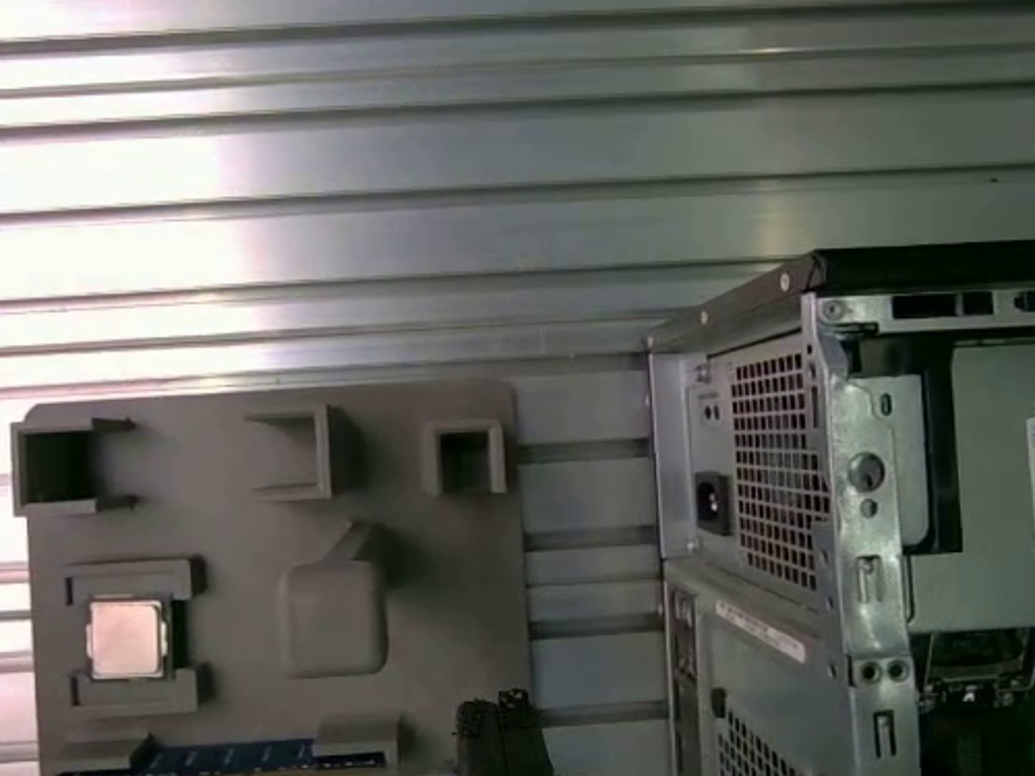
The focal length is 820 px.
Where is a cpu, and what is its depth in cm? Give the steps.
Position in the image: (127, 638)
Endpoints: (87, 639), (168, 639)
Size in the image = 168 - 87 = 81 px
Physical size ~ 3.4 cm
Distance = focal length * physical size / size in the image = 820 * 3.4 / 81 = 34.4 cm
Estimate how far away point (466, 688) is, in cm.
36.4
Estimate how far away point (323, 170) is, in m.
0.377
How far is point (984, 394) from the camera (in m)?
0.217
